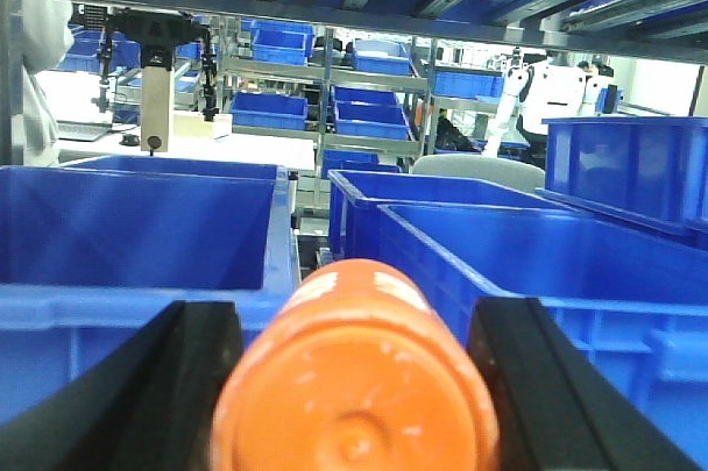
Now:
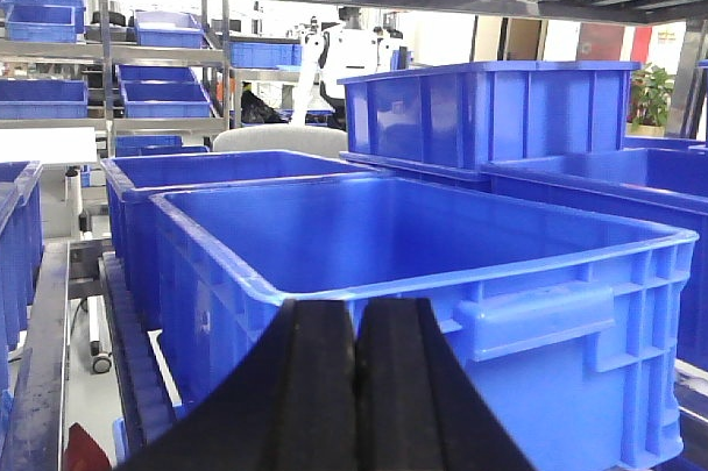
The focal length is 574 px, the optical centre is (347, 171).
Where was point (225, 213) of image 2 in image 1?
[434, 228]
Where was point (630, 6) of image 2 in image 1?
out of view
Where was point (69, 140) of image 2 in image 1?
[293, 149]
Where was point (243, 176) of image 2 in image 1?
[442, 198]
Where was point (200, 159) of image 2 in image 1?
[407, 179]
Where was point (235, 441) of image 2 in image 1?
on the gripper
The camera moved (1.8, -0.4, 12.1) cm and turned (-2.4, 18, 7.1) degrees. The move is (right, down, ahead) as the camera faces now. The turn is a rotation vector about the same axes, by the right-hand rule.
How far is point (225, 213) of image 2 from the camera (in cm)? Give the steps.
Match in image 1: (434, 228)
Lens distortion: small
Without the rotation = (434, 228) rotated by (2.4, -18, -7.1) degrees = (258, 204)
Parallax in x = 258 − 225 = 33 px
Pixels from centre = 258 − 347 = -89 px
Depth = (focal length × move right − pixels from centre × move ahead) ÷ parallax = (574 × 1.8 − (-89) × 12.1) ÷ 33 = (1033.2 − (-1076.9)) ÷ 33 = 2110.1 ÷ 33 = 63.9 cm
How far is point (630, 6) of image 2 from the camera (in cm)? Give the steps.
Match in image 1: out of view, so can't triangulate
Depth ≈ 139.4 cm
